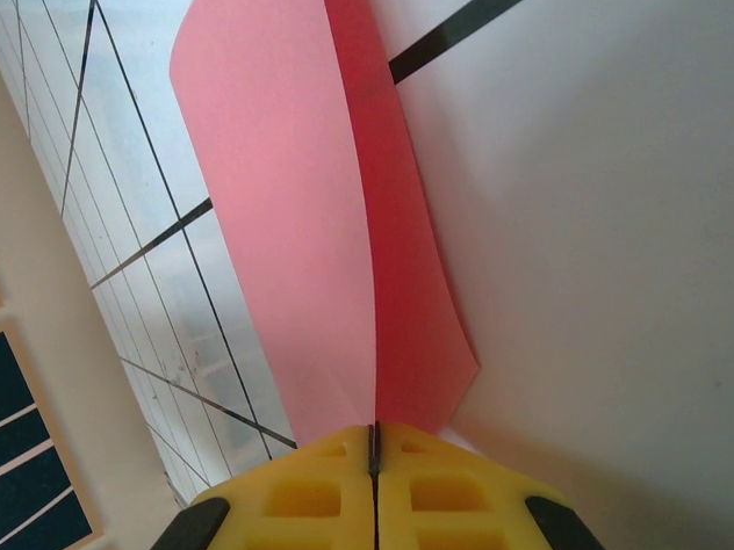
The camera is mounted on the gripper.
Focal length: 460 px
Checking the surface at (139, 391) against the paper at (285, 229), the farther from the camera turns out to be the surface at (139, 391).
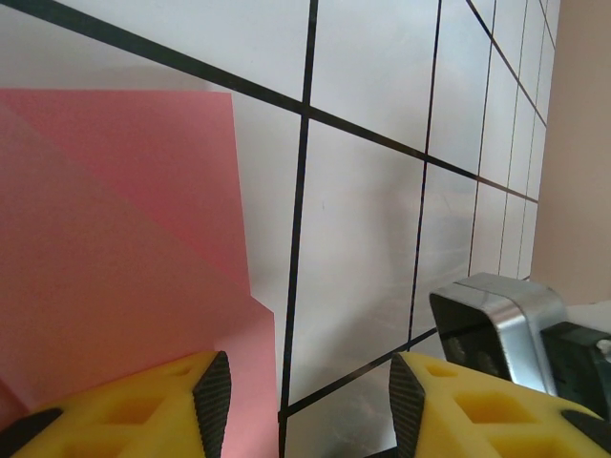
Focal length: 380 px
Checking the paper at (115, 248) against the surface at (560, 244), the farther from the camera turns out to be the surface at (560, 244).
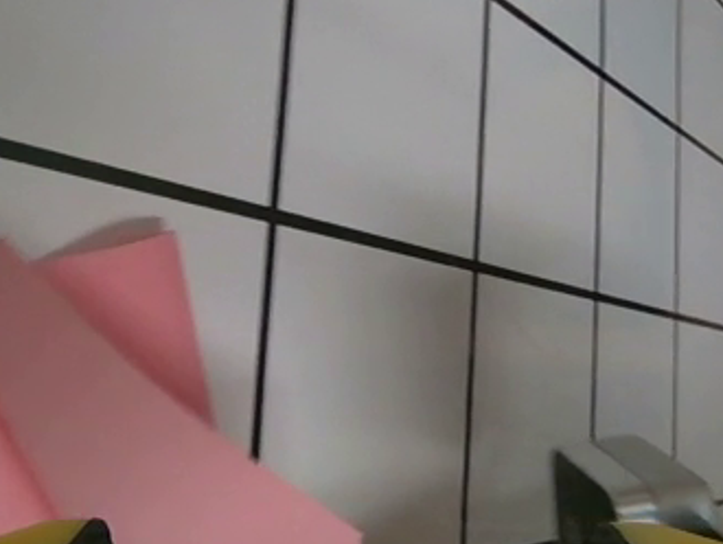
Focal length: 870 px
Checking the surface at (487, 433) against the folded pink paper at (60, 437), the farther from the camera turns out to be the surface at (487, 433).
